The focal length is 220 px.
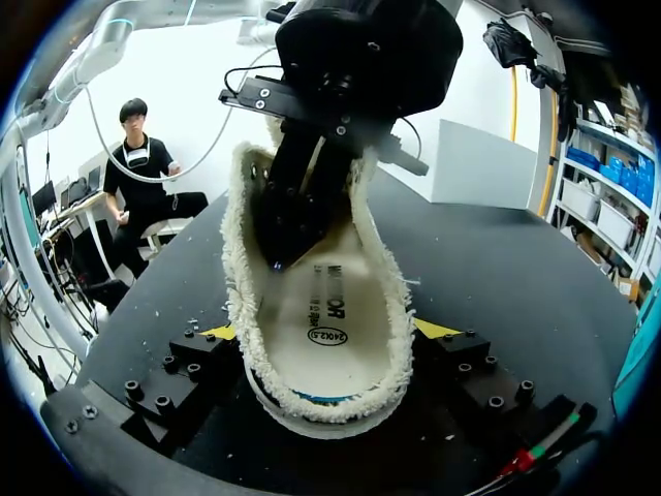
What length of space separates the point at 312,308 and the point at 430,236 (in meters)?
0.179

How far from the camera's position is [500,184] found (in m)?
0.320

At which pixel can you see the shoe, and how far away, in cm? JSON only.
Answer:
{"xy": [240, 279], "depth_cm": 8.6}

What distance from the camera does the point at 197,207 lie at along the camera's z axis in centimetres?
117.8

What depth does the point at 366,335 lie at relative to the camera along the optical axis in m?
0.093

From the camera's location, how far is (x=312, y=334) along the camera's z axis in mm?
94

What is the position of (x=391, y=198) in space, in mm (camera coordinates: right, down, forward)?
(97, -76, 340)

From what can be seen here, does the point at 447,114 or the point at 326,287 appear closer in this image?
the point at 326,287

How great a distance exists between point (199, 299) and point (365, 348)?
0.129 m

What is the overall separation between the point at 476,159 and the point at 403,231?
0.725 ft

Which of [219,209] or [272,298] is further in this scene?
[219,209]

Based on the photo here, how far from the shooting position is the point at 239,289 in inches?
3.31

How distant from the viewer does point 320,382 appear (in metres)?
0.070

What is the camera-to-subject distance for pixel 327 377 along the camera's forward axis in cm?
7.3

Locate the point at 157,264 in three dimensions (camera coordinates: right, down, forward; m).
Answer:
(-0.188, 0.020, 0.179)

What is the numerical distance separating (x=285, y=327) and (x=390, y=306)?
49 mm

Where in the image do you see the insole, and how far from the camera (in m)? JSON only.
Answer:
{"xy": [345, 326], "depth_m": 0.099}

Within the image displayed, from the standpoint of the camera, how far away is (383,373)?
0.073 m

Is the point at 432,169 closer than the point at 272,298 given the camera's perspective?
No
